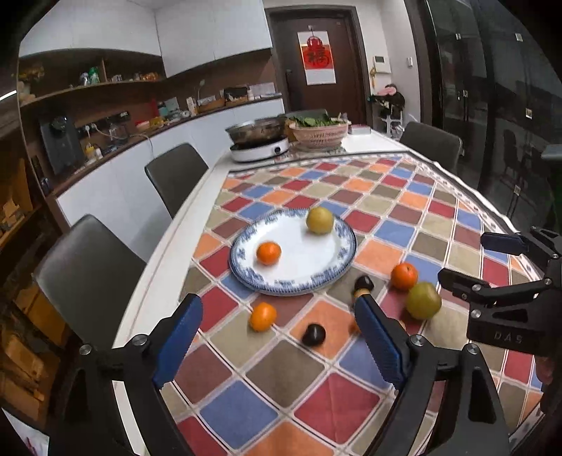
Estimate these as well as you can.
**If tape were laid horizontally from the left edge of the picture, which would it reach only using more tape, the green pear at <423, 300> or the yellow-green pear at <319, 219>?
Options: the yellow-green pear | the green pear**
the green pear

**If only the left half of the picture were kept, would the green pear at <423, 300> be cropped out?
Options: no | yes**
yes

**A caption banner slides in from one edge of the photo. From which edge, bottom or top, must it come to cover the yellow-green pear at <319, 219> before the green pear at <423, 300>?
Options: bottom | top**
top

